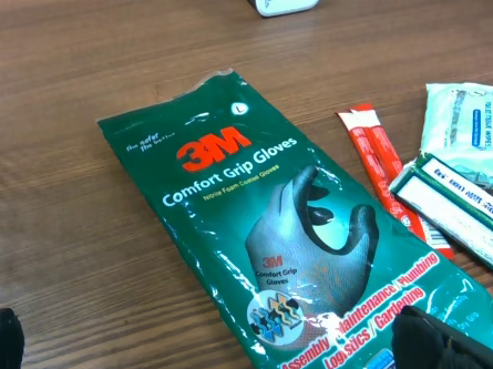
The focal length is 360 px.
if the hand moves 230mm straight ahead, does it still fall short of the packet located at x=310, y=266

No.

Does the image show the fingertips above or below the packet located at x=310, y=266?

Below.

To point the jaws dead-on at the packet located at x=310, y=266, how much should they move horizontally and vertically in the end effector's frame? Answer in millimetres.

right: 61; down: 59

